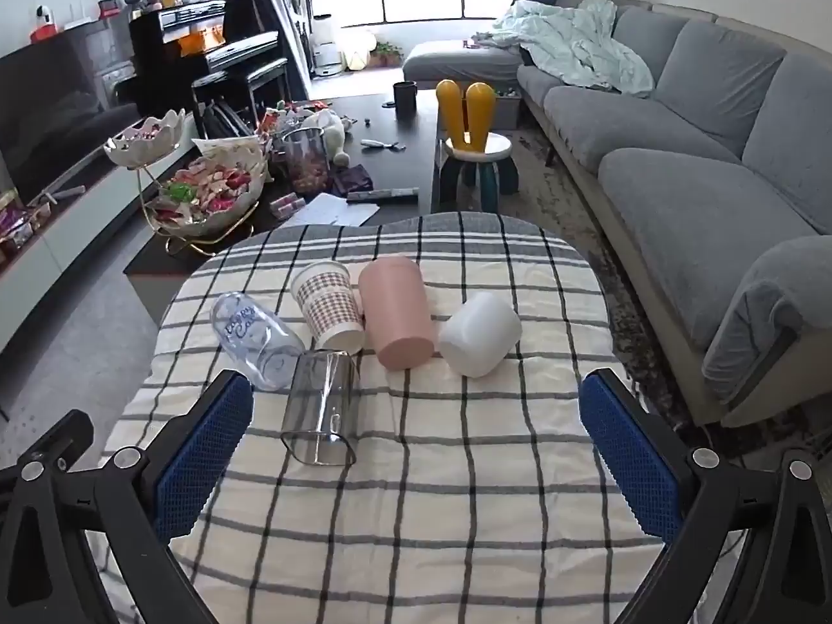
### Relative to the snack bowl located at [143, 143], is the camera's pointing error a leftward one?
no

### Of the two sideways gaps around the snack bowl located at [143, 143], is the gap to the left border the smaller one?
yes

